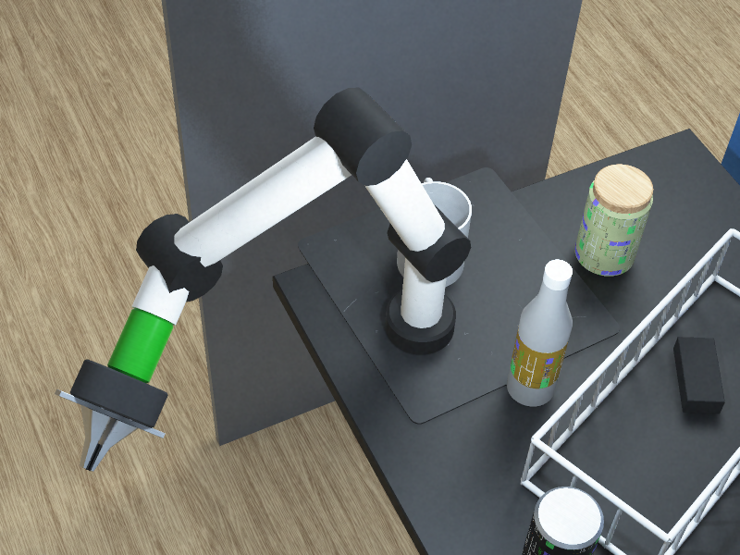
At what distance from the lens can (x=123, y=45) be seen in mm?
3271

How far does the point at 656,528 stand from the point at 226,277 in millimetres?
1013

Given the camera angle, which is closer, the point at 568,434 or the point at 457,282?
the point at 568,434

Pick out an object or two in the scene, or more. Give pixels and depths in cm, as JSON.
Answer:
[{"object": "bottle", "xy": [542, 339], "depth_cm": 143.1}, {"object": "jar", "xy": [614, 219], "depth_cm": 157.8}]

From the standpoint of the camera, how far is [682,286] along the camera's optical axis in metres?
1.54

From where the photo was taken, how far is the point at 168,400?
2.61 metres

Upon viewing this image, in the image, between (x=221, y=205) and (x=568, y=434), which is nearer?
(x=221, y=205)

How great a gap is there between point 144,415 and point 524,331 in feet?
1.44

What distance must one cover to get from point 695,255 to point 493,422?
15.52 inches

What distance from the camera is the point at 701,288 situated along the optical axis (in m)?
1.65

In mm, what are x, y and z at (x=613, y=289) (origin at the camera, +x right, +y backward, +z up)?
(321, -1660, -15)

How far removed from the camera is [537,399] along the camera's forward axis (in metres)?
1.53

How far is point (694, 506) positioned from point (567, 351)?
0.994 feet

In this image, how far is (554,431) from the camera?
1446mm

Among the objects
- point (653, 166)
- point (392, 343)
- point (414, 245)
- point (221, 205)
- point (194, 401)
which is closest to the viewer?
point (221, 205)

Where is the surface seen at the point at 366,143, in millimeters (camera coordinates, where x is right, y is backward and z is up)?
(-3, -1204, 128)

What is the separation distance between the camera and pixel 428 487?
147.0cm

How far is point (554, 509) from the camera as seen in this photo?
133.5 cm
